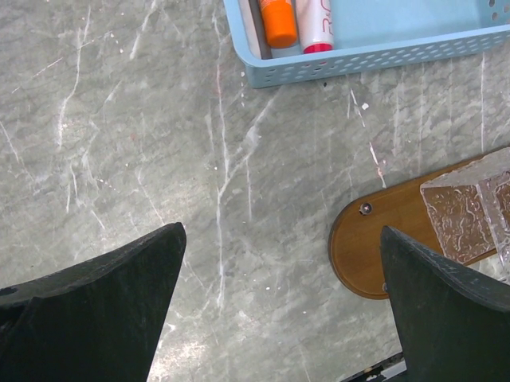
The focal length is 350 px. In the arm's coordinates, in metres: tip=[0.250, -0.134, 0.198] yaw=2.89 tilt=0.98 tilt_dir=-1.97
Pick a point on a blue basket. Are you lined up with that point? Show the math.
Blue basket: pixel (393, 32)
Where the gripper would land if lowered vertically: (248, 225)
Offset right in the picture ≈ 0.147 m
Offset up in the picture ≈ 0.205 m
Picture right, in the arm's axes = (cos(yaw), sin(yaw)) = (cos(2.89), sin(2.89)) = (-0.969, 0.249)
Picture up, in the arm's axes = (-sin(yaw), cos(yaw)) = (-0.249, -0.969)
Move = offset right × picture right + offset up × picture up = 0.147 × (-0.969, 0.249) + 0.205 × (-0.249, -0.969) = (-0.193, -0.162) m
Target = tip + move = (0.250, -0.134) + (-0.193, -0.162) = (0.057, -0.296) m
Length of the move = √((-0.193)² + (-0.162)²) = 0.252 m
Lined up (within 0.02 m)? 0.252 ≥ 0.02, so no
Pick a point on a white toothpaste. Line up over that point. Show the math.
White toothpaste: pixel (322, 36)
Where the gripper would land if lowered vertically: (248, 225)
Offset right in the picture ≈ 0.061 m
Offset up in the picture ≈ 0.174 m
Picture right, in the arm's axes = (cos(yaw), sin(yaw)) = (cos(2.89), sin(2.89)) = (-0.969, 0.249)
Picture up, in the arm's axes = (-sin(yaw), cos(yaw)) = (-0.249, -0.969)
Move = offset right × picture right + offset up × picture up = 0.061 × (-0.969, 0.249) + 0.174 × (-0.249, -0.969) = (-0.102, -0.153) m
Target = tip + move = (0.250, -0.134) + (-0.102, -0.153) = (0.148, -0.287) m
Length of the move = √((-0.102)² + (-0.153)²) = 0.184 m
Already lined up (within 0.02 m)? 0.184 ≥ 0.02, so no
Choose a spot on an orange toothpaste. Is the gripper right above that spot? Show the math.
Orange toothpaste: pixel (282, 21)
Where the gripper would land if lowered vertically: (248, 225)
Offset right in the picture ≈ 0.024 m
Offset up in the picture ≈ 0.187 m
Picture right, in the arm's axes = (cos(yaw), sin(yaw)) = (cos(2.89), sin(2.89)) = (-0.969, 0.249)
Picture up, in the arm's axes = (-sin(yaw), cos(yaw)) = (-0.249, -0.969)
Move = offset right × picture right + offset up × picture up = 0.024 × (-0.969, 0.249) + 0.187 × (-0.249, -0.969) = (-0.070, -0.175) m
Target = tip + move = (0.250, -0.134) + (-0.070, -0.175) = (0.180, -0.309) m
Length of the move = √((-0.070)² + (-0.175)²) = 0.188 m
Lined up (within 0.02 m)? 0.188 ≥ 0.02, so no
